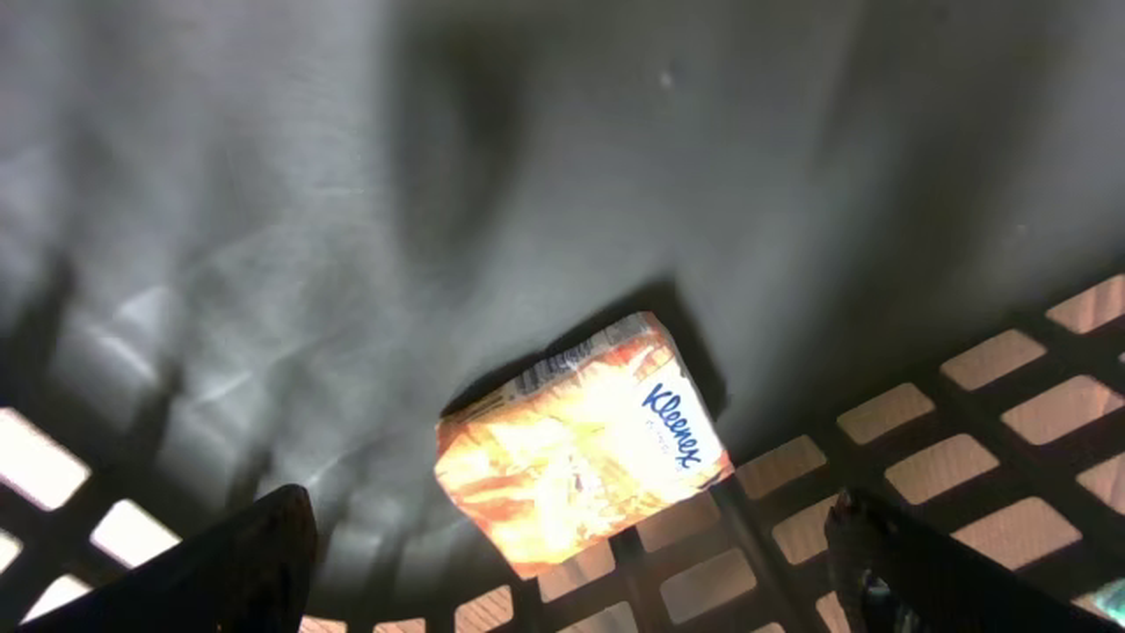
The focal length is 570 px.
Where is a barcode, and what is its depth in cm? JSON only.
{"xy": [565, 361], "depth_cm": 16.4}
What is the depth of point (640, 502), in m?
0.167
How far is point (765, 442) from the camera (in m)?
0.196
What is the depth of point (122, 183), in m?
0.135
